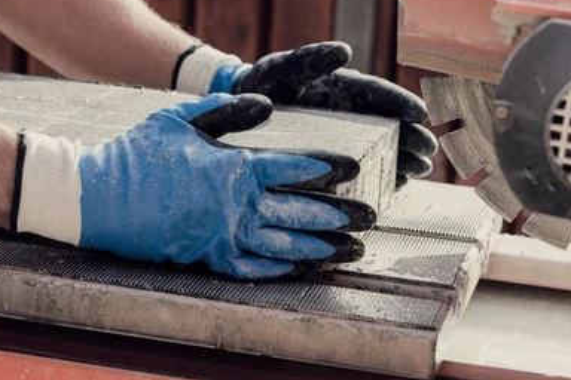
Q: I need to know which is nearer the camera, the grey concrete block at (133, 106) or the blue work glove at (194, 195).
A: The blue work glove.
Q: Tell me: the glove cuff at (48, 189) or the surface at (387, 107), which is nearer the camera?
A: The glove cuff at (48, 189).
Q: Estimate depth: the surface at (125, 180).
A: Roughly 1.34 m.
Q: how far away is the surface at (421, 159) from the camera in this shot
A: Roughly 1.57 m.
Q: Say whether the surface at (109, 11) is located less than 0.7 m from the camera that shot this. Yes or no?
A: No.
